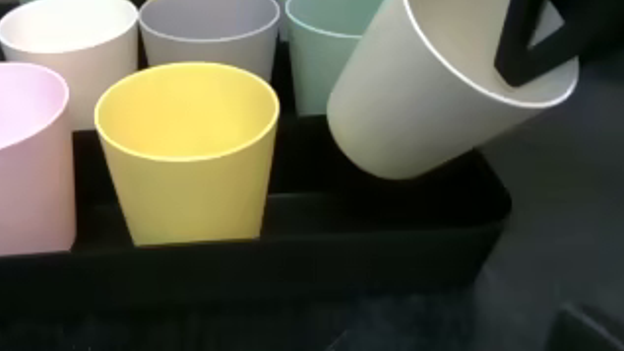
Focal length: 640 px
Q: which is nearer, the surface at (524, 324) or the surface at (215, 158)
A: the surface at (215, 158)
Q: What's the distance from my viewpoint to the surface at (14, 263)?
A: roughly 24.9 cm
Q: the depth at the surface at (235, 81)?
A: roughly 27.9 cm
